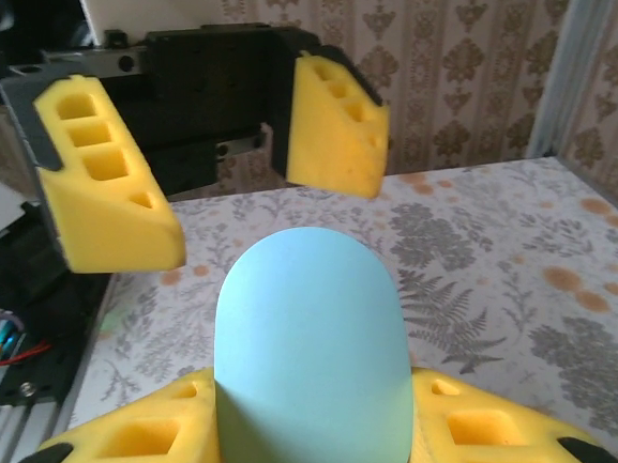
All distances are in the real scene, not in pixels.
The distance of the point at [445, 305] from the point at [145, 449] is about 44.8 cm.
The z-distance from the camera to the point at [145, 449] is 7.0 cm.
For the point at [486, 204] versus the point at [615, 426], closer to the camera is the point at [615, 426].
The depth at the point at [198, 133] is 18.2 cm.
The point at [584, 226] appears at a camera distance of 57.0 cm.
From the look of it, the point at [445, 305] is 47.6 cm from the camera.
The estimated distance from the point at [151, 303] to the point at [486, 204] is 48.9 cm.
